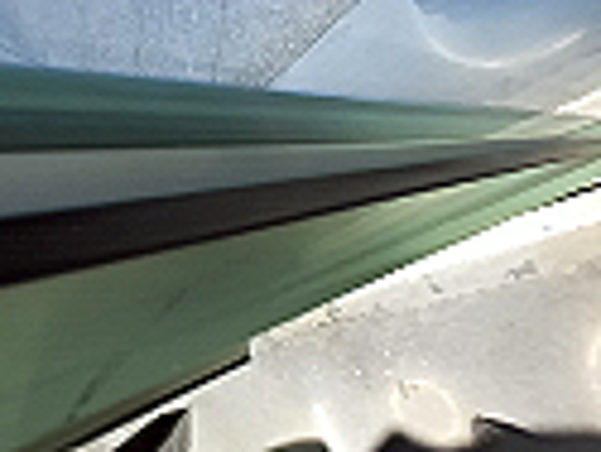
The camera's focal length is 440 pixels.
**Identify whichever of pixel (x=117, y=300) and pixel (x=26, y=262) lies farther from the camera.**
pixel (x=117, y=300)

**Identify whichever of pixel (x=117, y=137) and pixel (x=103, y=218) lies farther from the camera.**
pixel (x=117, y=137)

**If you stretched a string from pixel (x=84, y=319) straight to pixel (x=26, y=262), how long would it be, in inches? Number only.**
1.7

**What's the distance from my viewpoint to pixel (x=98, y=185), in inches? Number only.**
4.8

